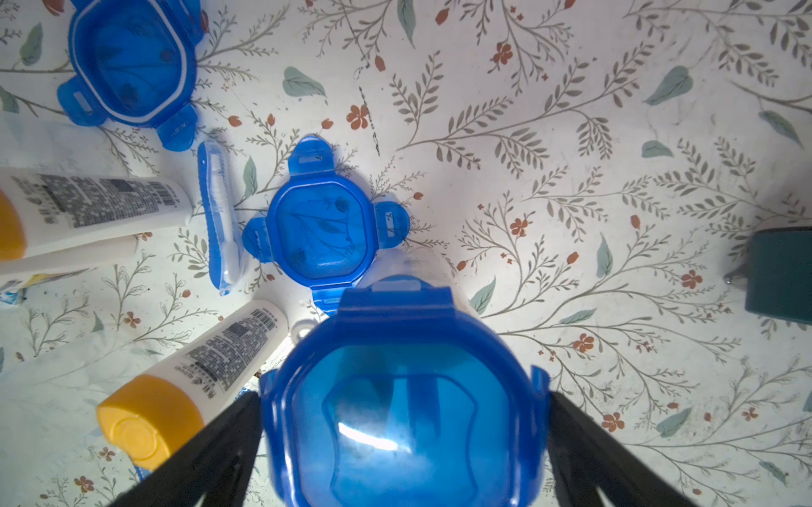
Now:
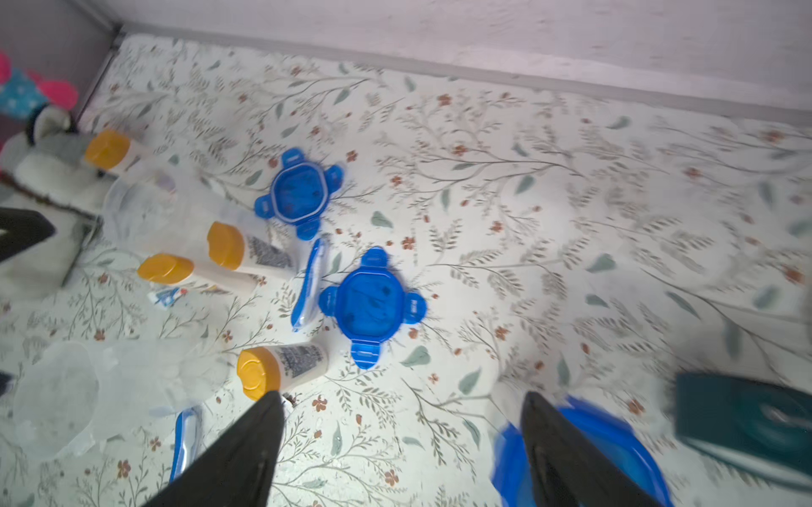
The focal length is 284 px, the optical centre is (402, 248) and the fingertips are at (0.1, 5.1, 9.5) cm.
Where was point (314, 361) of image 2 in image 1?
[261, 336]
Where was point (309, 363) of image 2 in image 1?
[254, 344]
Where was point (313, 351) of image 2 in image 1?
[257, 320]
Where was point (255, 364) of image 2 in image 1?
[133, 422]
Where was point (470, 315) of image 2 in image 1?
[473, 212]
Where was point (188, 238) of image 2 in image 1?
out of view
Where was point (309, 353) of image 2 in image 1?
[250, 330]
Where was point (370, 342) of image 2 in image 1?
[338, 285]
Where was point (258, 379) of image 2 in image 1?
[152, 441]
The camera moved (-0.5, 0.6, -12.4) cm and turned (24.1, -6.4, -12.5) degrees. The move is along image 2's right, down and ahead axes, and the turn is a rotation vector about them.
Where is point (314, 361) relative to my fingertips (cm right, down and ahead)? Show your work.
Same point in image 1: (261, 336)
Lens distortion: small
Corrected for the turn = (261, 336) rotated by (-24.1, 6.4, 12.5) degrees = (240, 446)
Parallax in y = 446 - 361 = 85 px
Pixels from centre = 446 - 248 = 198 px
Depth = (focal length * move down - pixels from centre * move ahead) / parallax = (284 * 0.6 - 198 * (-12.4)) / 85 = (170.4 - (-2455.2)) / 85 = 2625.6 / 85 = 30.9 cm
Right of the camera: about -9.7 cm
Down from the camera: about 11.6 cm
From the fingertips = (right, down, depth) - fingertips = (-9.7, 11.6, 30.9) - (0.1, 5.1, 9.5) = (-9.8, 6.5, 21.4) cm
Would closing now pinch that exact spot? no
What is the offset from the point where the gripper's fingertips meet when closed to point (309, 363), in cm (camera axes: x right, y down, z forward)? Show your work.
Same point in image 1: (254, 344)
Lens distortion: small
Corrected for the turn = (254, 344) rotated by (-24.1, 6.4, 12.5) degrees = (228, 454)
Parallax in y = 454 - 363 = 91 px
Pixels from centre = 454 - 248 = 206 px
Depth = (focal length * move down - pixels from centre * move ahead) / parallax = (284 * 0.6 - 206 * (-12.4)) / 91 = (170.4 - (-2554.4)) / 91 = 2724.8 / 91 = 29.9 cm
Right of the camera: about -9.8 cm
Down from the camera: about 11.3 cm
From the fingertips = (right, down, depth) - fingertips = (-9.8, 11.3, 29.9) - (0.1, 5.1, 9.5) = (-9.9, 6.2, 20.4) cm
Would closing now pinch that exact spot? no
